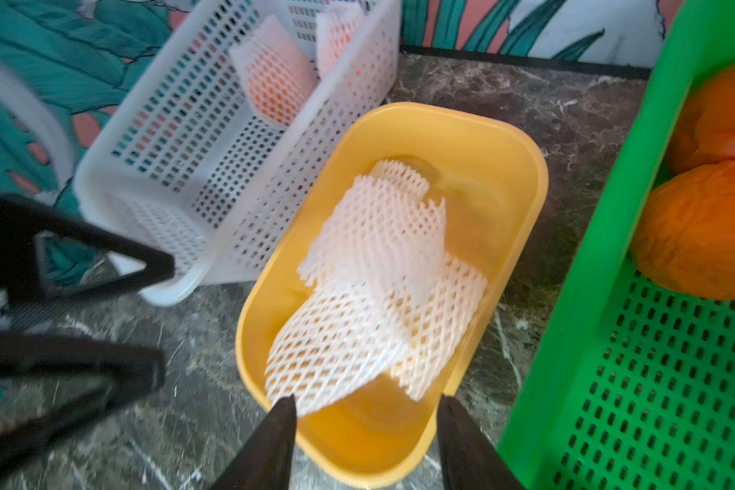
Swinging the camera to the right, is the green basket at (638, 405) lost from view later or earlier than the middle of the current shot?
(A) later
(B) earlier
A
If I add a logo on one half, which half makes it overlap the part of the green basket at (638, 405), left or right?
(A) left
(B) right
B
